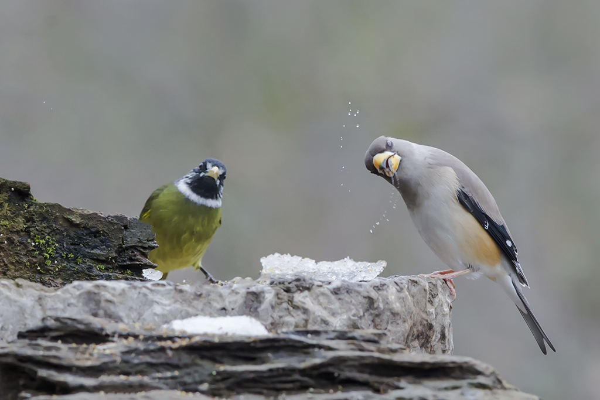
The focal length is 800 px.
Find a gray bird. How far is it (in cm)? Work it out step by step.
Location: (454, 217)
Opposite edges: (382, 136), (555, 350)
Apparent span = sqrt((555 - 382)**2 + (350 - 136)**2) = 275 px
Real span ~ 17.4 cm
Distance from the camera = focal length * real span / apparent span = 800 * 17.4 / 275 = 50.6 cm
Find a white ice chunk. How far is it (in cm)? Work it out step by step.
Location: (319, 269)
Opposite edges: (260, 263), (381, 271)
Apparent span = sqrt((381 - 260)**2 + (271 - 263)**2) = 121 px
Real span ~ 7.2 cm
Distance from the camera = focal length * real span / apparent span = 800 * 7.2 / 121 = 47.6 cm
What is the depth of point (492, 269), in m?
0.510
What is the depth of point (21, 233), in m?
0.417
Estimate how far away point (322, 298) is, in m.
0.381
